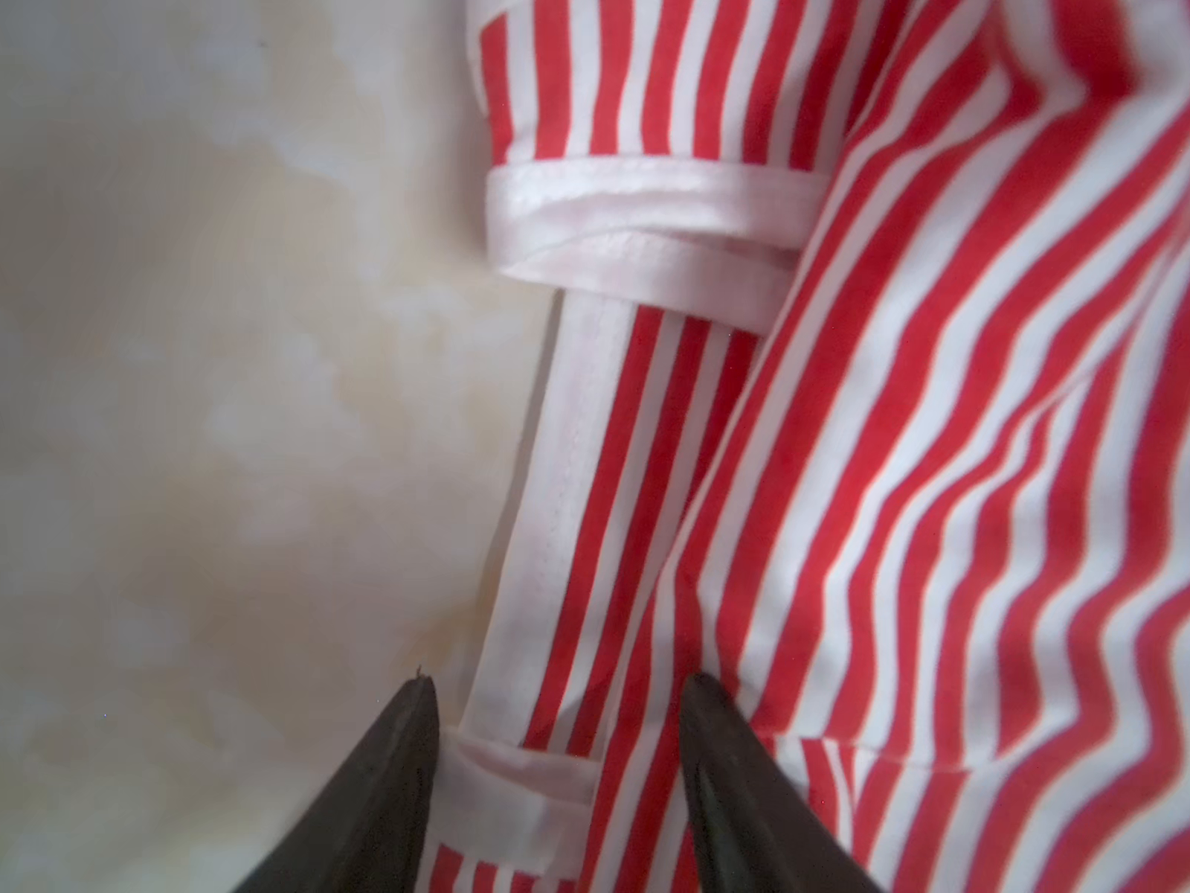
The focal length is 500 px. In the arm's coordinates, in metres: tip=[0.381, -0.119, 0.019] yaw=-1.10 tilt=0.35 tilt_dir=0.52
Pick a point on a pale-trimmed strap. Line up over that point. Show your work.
Pale-trimmed strap: at (574, 495)
Going straight down, the gripper lands at: (546, 708)
Gap right in the picture ≈ 0.006 m
Gap up in the picture ≈ 0.040 m
Picture right, in the arm's axes = (cos(yaw), sin(yaw)) = (cos(-1.10), sin(-1.10)) = (0.454, -0.891)
Picture up, in the arm's axes = (-sin(yaw), cos(yaw)) = (0.891, 0.454)
Move = gap right × picture right + gap up × picture up = 0.006 × (0.454, -0.891) + 0.040 × (0.891, 0.454) = (0.038, 0.013) m
Target = tip + move = (0.381, -0.119) + (0.038, 0.013) = (0.419, -0.106) m
Length of the move = √(0.038² + 0.013²) = 0.040 m
Already lined up (within 0.02 m)? 0.040 ≥ 0.02, so no
